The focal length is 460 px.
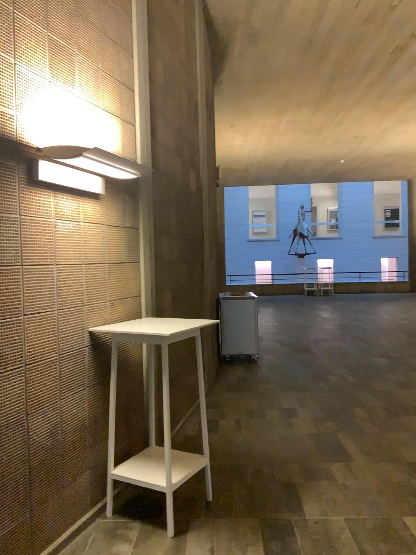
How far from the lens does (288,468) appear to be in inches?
134

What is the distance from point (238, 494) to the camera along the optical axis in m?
3.06

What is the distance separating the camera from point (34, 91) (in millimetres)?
2404

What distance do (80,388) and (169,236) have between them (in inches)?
73.8

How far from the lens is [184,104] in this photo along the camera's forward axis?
15.5 feet

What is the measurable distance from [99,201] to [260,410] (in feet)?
9.26

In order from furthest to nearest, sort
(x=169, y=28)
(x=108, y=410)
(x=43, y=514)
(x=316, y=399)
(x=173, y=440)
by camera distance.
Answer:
(x=316, y=399)
(x=169, y=28)
(x=173, y=440)
(x=108, y=410)
(x=43, y=514)

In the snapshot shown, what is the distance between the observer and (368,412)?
15.0 feet

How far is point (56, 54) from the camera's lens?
2.58 metres

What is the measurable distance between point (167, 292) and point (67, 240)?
1.64 meters

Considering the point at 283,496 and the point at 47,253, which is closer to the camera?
the point at 47,253

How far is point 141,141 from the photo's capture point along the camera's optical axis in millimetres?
3447

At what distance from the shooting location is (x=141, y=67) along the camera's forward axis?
3.49 m

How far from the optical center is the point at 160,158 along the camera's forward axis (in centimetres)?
414

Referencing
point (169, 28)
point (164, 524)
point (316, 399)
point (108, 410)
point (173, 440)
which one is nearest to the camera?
point (164, 524)

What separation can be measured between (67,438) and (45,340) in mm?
609

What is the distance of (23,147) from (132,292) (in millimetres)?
1436

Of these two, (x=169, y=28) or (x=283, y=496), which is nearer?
(x=283, y=496)

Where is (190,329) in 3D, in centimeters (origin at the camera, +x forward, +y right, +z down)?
(289, -10, 36)

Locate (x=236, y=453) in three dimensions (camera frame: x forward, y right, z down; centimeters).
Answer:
(369, 23, 146)

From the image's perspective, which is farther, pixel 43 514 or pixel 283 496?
pixel 283 496

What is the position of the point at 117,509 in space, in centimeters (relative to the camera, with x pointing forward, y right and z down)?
(289, -57, 150)

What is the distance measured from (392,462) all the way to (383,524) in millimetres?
906
